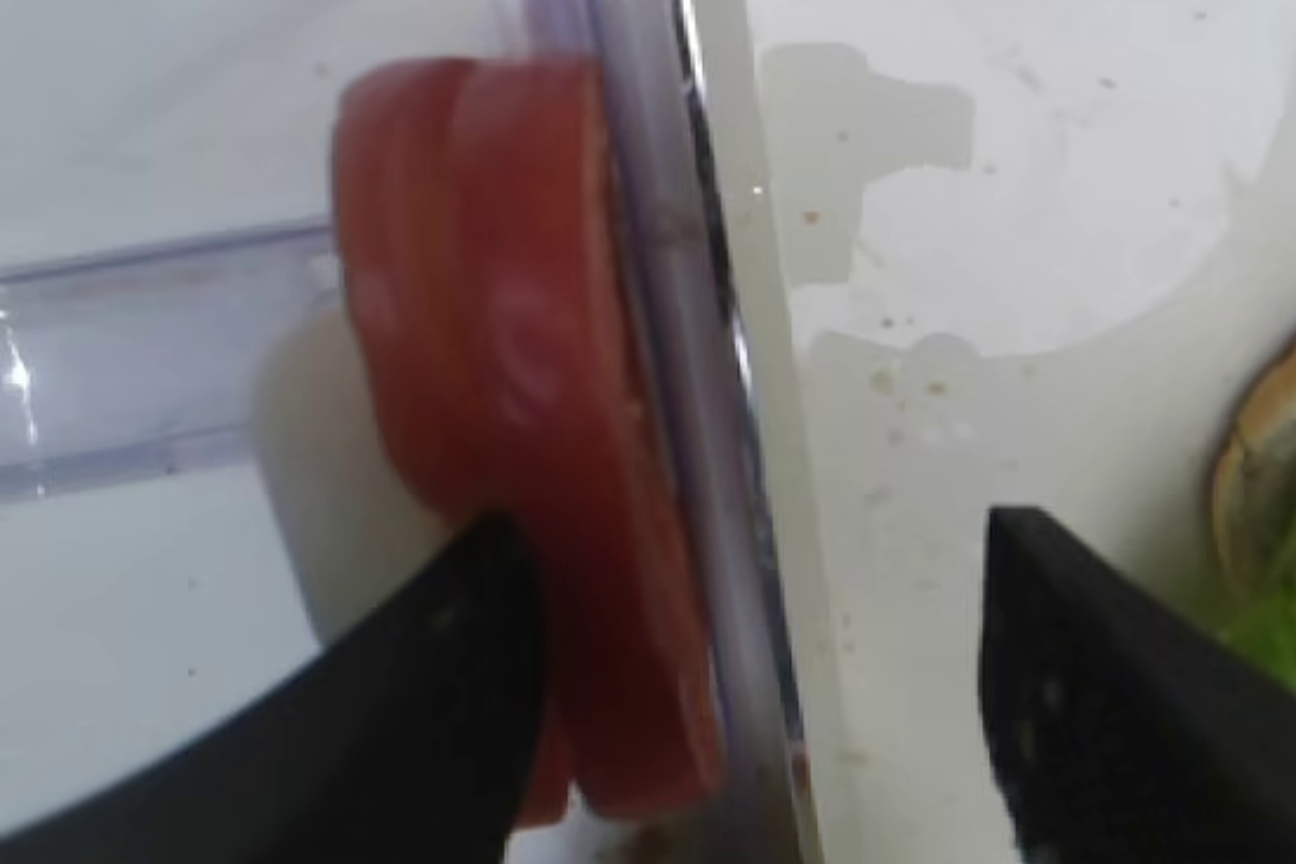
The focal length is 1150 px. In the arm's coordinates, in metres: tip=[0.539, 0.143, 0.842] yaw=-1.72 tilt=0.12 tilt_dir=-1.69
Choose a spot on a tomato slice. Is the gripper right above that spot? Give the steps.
Tomato slice: pixel (474, 170)
Where the gripper would land: (714, 368)
Gap right in the picture ≈ -0.027 m
Gap up in the picture ≈ 0.044 m
Picture right, in the arm's axes = (cos(yaw), sin(yaw)) = (cos(-1.72), sin(-1.72)) = (-0.149, -0.989)
Picture up, in the arm's axes = (-sin(yaw), cos(yaw)) = (0.989, -0.149)
Move = gap right × picture right + gap up × picture up = -0.027 × (-0.149, -0.989) + 0.044 × (0.989, -0.149) = (0.048, 0.020) m
Goal = tip + move = (0.539, 0.143) + (0.048, 0.020) = (0.587, 0.163) m
Distance to move = √(0.048² + 0.020²) = 0.052 m
Lined up (within 0.02 m)? 0.052 ≥ 0.02, so no
